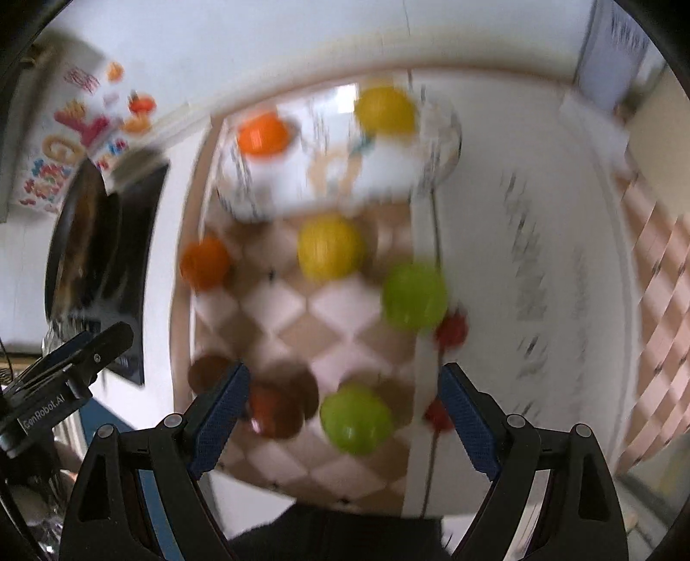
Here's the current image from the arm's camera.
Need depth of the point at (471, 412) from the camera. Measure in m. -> 0.078 m
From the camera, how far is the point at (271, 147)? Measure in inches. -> 10.0 in
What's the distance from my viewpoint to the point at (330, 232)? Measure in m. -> 0.203 m
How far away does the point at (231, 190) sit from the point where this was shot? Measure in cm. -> 28.2 cm
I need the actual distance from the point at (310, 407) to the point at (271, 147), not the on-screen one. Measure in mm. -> 275 mm
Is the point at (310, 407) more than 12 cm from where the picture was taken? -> Yes
